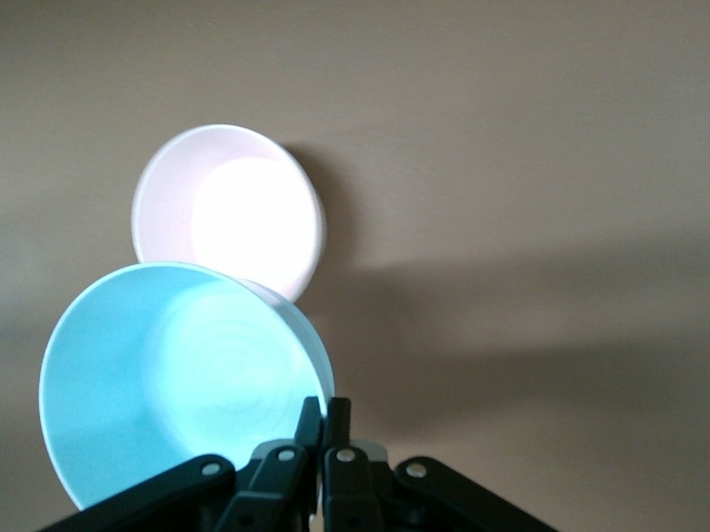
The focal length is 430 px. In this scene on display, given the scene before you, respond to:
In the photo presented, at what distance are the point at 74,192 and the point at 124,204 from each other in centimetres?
4.8

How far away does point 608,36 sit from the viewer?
0.800 feet

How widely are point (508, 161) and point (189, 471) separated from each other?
235 mm

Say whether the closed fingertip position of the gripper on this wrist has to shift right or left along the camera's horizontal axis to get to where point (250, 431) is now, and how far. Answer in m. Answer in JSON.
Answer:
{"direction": "left", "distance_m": 0.037}

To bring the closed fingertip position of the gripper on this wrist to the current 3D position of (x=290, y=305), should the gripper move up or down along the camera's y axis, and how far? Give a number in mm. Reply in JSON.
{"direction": "up", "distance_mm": 45}

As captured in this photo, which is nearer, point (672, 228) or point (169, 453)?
point (169, 453)

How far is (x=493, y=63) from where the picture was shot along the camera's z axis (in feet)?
0.852

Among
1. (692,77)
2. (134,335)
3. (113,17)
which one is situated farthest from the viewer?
(113,17)

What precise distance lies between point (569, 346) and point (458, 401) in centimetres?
7.7

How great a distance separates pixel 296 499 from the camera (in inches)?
3.98

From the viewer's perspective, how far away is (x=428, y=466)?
0.110m

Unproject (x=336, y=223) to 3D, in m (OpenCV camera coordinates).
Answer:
(-0.014, -0.030, 0.290)

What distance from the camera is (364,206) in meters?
0.284

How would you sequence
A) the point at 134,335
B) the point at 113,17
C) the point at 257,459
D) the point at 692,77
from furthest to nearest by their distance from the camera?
the point at 113,17, the point at 692,77, the point at 134,335, the point at 257,459

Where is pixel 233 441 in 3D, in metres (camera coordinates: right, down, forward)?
(-0.056, 0.078, 0.191)

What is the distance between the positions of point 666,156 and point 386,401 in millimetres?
223

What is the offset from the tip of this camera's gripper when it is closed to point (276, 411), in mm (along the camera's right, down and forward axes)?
(-25, 4, 24)

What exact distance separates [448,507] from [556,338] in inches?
7.64

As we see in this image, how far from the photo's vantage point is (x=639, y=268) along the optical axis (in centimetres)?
24.8

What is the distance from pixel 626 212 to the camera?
9.75 inches

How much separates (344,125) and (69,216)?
0.236 metres

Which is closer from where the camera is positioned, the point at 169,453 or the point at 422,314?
the point at 169,453

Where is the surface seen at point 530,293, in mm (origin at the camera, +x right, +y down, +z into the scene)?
(106, 16, 263)

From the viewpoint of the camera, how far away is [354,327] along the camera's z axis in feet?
0.954

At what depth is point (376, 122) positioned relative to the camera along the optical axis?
0.279 meters

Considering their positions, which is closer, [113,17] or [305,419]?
[305,419]

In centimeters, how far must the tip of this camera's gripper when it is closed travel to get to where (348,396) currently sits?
13.3
